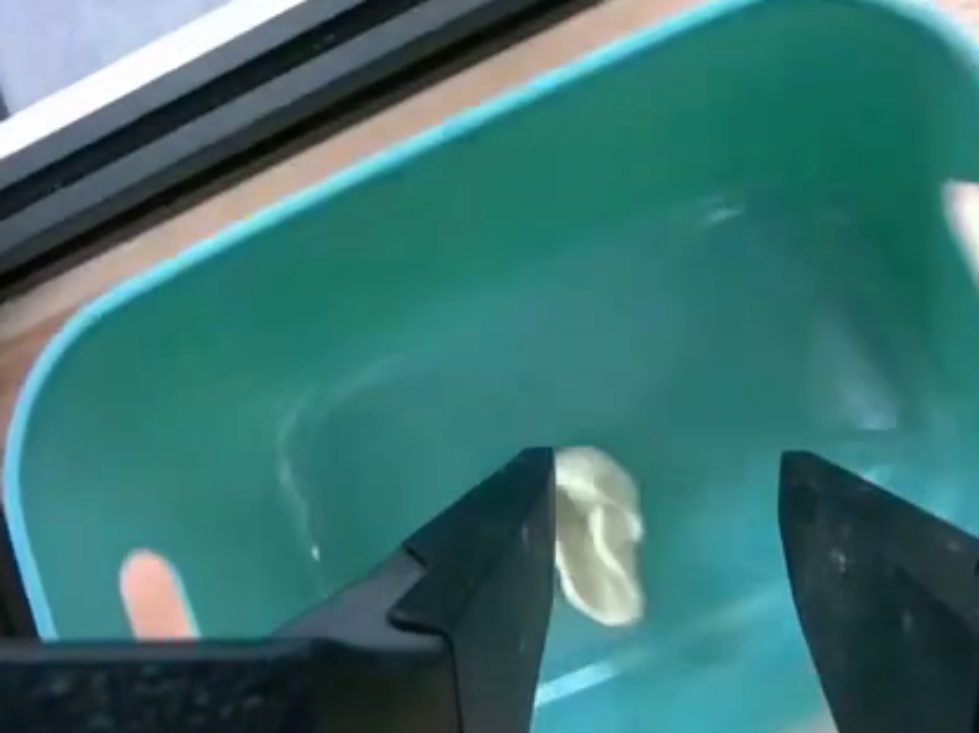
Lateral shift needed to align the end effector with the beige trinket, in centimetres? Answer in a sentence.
I'd say 1.1 cm left.
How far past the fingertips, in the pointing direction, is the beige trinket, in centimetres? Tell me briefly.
3.6 cm ahead.
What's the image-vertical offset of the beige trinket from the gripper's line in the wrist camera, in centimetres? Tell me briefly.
3.3 cm down relative to the gripper axis.
